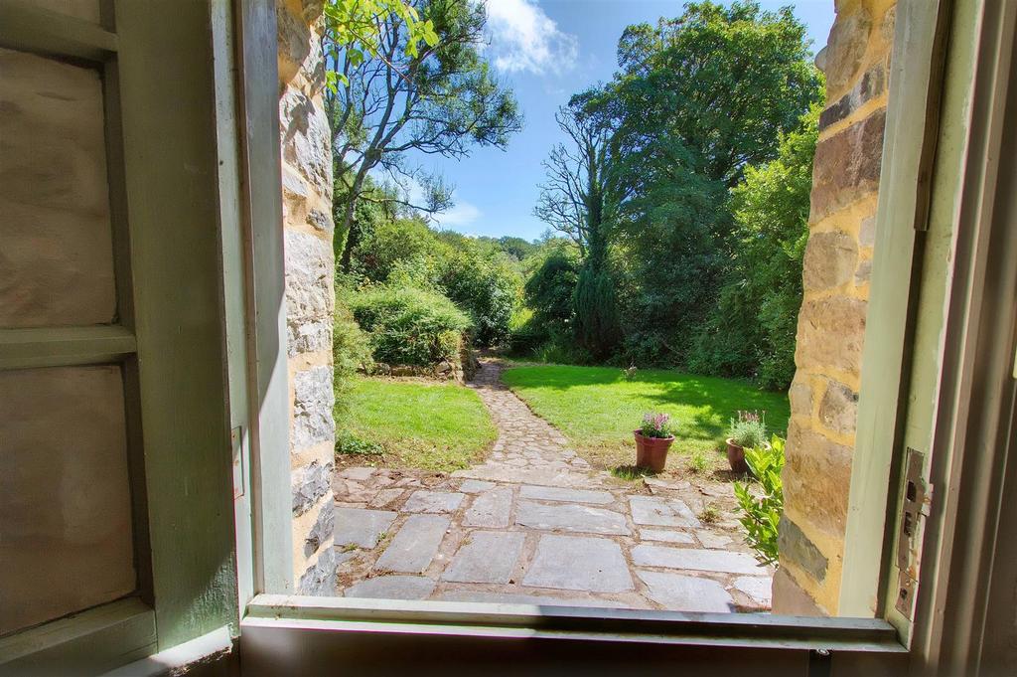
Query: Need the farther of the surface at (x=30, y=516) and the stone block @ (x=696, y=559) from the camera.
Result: The stone block @ (x=696, y=559)
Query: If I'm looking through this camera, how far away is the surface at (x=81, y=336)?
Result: 1146mm
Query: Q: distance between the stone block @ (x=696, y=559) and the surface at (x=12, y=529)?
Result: 3255mm
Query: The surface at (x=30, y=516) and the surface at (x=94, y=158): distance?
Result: 788mm
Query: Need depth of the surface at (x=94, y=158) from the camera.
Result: 1157mm
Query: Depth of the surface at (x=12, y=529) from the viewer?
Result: 1137mm
